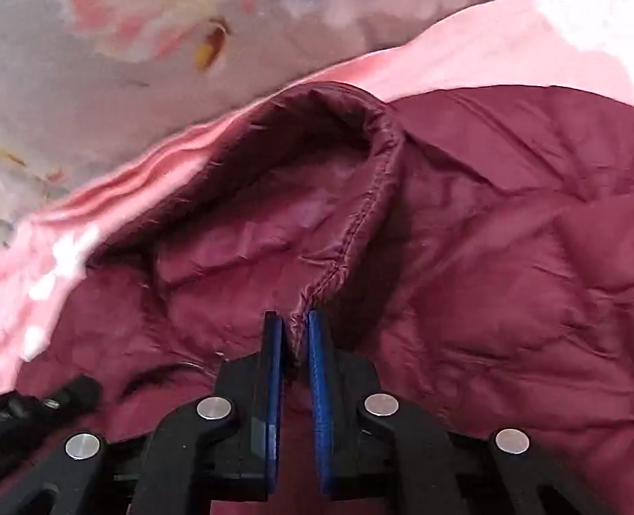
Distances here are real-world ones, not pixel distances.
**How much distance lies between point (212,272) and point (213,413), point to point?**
6.9in

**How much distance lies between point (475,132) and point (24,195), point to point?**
20.6in

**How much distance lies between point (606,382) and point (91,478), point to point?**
5.3in

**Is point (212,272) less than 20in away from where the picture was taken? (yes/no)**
yes

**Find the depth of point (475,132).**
7.0in

